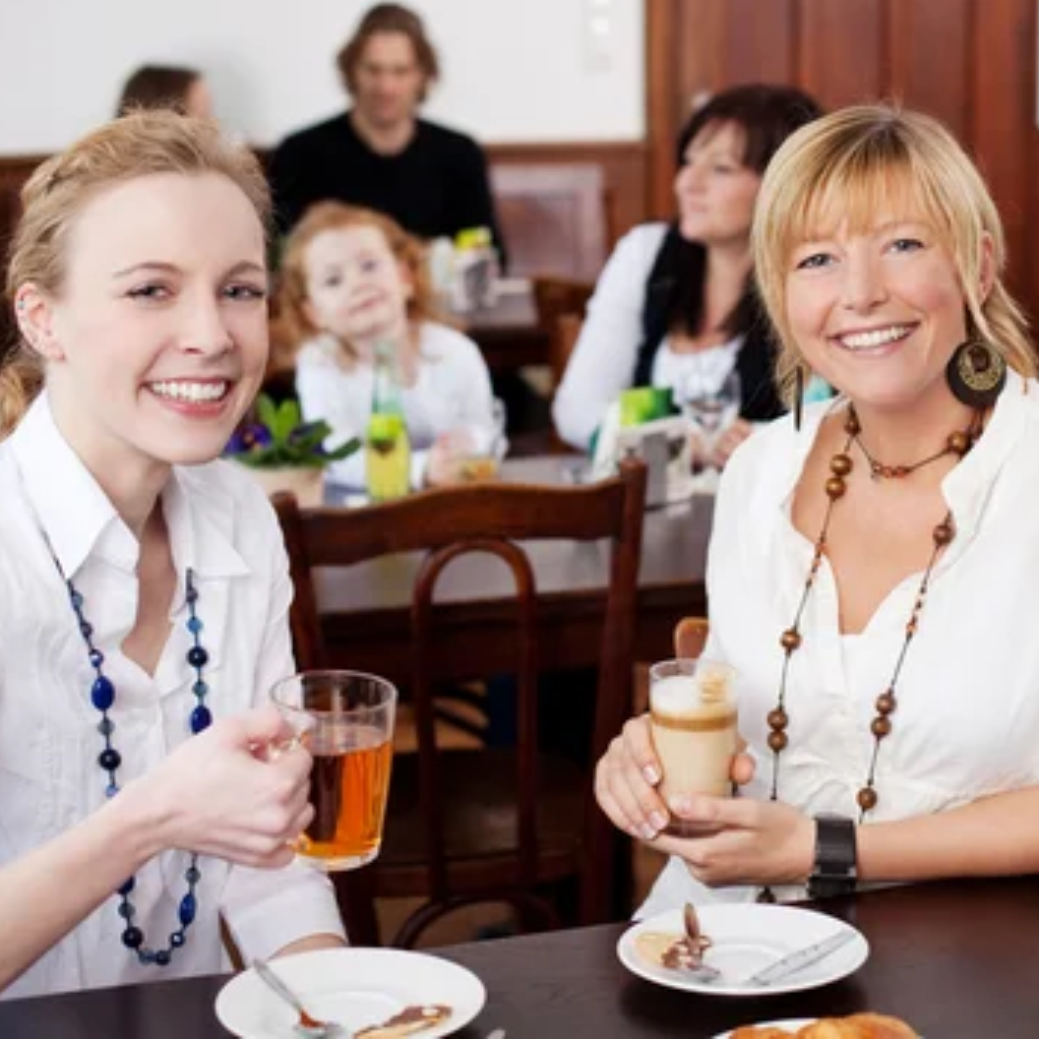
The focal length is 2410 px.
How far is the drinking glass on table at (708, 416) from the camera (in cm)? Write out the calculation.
Edges: (734, 369), (693, 474)
Actual span ≈ 16.8 cm
Apparent span = √((734 - 693)² + (474 - 369)²) = 113 px
Distance = focal length × actual span / apparent span = 2410 × 16.8 / 113 = 358.3 cm
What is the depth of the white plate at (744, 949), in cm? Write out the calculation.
Edges: (616, 949), (870, 949)
Actual span ≈ 17.9 cm
Apparent span = 870 - 616 = 254 px
Distance = focal length × actual span / apparent span = 2410 × 17.9 / 254 = 169.8 cm
